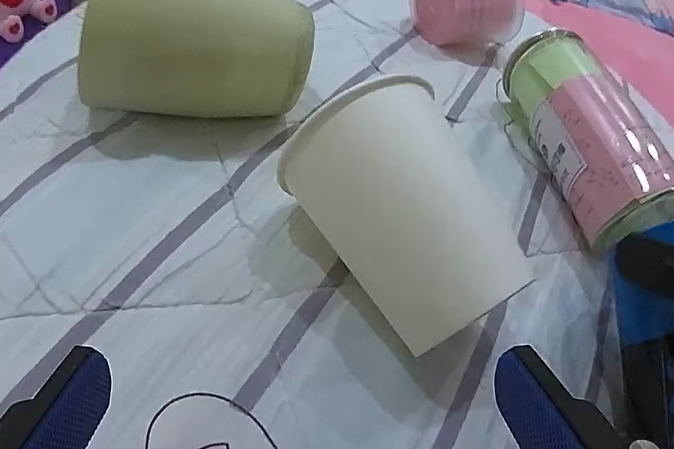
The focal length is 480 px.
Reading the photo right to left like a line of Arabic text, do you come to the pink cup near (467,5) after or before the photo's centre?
before

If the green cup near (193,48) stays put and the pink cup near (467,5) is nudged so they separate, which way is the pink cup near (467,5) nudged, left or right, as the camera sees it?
right

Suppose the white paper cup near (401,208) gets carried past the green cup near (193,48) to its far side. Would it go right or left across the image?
left

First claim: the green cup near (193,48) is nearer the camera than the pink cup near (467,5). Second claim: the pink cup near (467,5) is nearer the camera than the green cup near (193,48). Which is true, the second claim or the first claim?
the first claim

